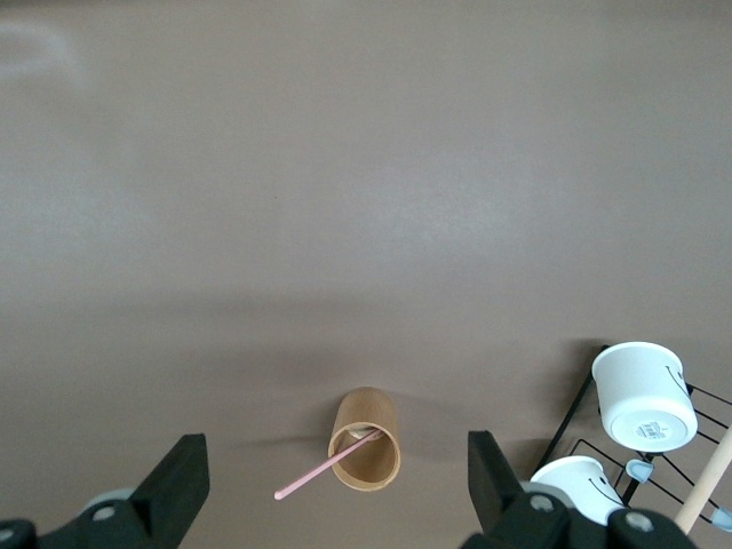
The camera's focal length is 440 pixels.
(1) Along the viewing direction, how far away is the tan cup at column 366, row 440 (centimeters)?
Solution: 52.9
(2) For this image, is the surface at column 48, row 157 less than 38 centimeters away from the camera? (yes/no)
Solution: No
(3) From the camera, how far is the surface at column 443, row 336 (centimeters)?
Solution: 60.6
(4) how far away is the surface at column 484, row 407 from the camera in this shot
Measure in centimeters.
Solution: 61.2
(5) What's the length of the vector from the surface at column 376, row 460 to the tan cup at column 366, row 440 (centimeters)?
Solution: 3.1
